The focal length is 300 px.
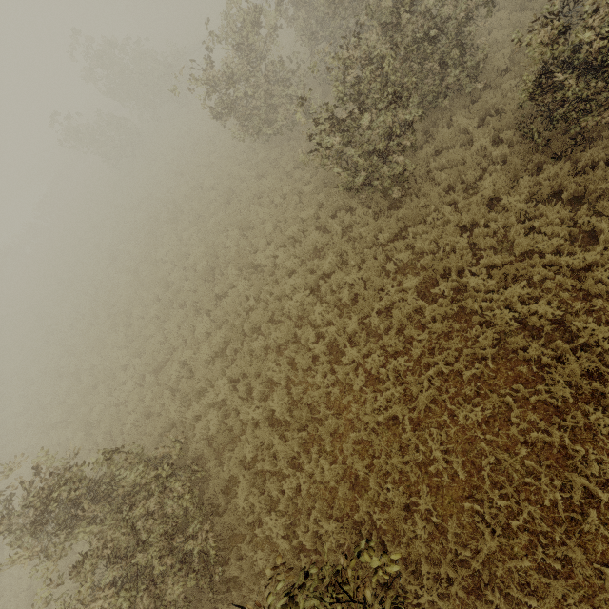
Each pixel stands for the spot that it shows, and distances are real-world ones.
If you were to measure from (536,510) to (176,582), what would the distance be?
740 centimetres

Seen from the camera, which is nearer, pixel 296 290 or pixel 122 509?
pixel 122 509

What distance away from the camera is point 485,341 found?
6609mm

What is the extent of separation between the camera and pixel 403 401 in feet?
24.1

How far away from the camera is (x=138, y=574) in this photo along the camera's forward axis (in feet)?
22.1

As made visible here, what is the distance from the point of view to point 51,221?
30375mm

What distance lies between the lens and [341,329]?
8977mm

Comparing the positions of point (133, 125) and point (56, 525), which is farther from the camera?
point (133, 125)

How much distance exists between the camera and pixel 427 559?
5891mm

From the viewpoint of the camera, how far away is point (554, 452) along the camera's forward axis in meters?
5.48

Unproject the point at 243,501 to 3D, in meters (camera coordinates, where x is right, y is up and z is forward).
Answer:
(-1.58, -5.08, 7.83)

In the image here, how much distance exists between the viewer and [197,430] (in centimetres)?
952

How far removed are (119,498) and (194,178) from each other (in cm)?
1743

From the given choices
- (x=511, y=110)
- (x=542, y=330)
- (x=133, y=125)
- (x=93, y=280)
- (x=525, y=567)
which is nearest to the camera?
(x=525, y=567)

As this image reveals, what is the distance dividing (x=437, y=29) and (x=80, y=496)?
13828 millimetres

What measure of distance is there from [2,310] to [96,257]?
13702 mm

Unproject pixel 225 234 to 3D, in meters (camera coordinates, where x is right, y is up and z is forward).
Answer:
(-3.65, 3.21, 13.98)

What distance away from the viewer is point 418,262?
877 centimetres

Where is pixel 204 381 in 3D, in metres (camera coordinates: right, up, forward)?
(-3.44, -2.63, 10.45)

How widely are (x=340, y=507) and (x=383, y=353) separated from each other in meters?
3.78

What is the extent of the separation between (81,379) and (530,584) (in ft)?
56.8

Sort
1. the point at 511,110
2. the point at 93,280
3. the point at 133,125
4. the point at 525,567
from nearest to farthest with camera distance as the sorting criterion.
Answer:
1. the point at 525,567
2. the point at 511,110
3. the point at 93,280
4. the point at 133,125

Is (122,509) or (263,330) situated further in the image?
(263,330)
